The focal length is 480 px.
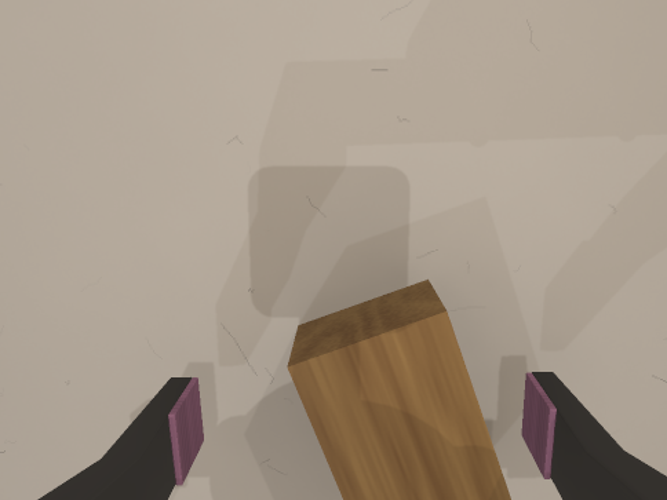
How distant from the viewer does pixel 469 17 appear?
11.3 cm

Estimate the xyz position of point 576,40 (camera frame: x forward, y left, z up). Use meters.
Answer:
(0.113, -0.060, 0.052)

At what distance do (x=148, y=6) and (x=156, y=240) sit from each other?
0.186 ft

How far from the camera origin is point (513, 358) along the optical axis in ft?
0.436

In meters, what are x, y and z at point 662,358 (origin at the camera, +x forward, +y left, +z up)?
(0.132, -0.093, -0.031)

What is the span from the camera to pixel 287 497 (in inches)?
5.68

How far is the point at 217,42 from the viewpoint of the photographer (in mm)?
116

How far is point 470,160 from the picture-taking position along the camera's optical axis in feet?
0.396

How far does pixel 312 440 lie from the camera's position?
140 mm

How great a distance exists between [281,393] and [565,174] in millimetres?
97

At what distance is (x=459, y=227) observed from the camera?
12.5cm

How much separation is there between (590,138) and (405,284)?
0.061 metres

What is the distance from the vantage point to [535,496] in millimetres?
142
